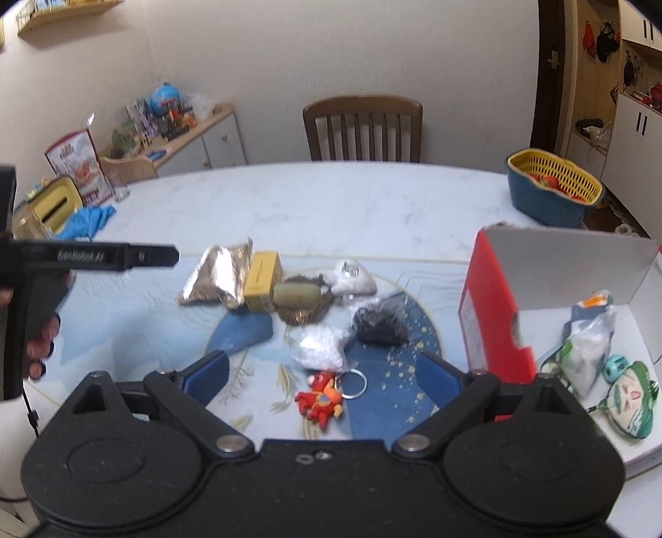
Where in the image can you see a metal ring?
(362,385)

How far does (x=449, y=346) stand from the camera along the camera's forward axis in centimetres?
28.8

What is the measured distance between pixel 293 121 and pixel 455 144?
2.291ft

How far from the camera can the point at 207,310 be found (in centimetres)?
36.2

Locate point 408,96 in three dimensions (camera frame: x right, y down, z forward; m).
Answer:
(0.338, -0.739, 1.030)

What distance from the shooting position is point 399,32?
0.85 meters

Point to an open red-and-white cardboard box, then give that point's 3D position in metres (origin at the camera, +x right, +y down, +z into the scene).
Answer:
(497, 290), at (0.129, 0.006, 0.205)

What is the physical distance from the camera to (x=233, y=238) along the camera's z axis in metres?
0.47

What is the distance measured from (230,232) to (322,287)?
213 mm

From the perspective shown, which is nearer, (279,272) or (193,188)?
(279,272)

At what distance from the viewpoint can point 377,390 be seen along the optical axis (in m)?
0.27

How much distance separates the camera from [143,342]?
33.5 cm

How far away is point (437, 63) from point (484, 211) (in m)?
0.88

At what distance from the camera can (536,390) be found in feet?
0.23

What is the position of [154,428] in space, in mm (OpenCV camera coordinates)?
(-37, 32, 55)

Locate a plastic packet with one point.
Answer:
(590, 339)

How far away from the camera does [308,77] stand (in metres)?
1.03

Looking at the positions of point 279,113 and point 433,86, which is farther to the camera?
point 279,113

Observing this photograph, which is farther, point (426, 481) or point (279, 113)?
point (279, 113)

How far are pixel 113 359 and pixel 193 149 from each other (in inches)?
32.71
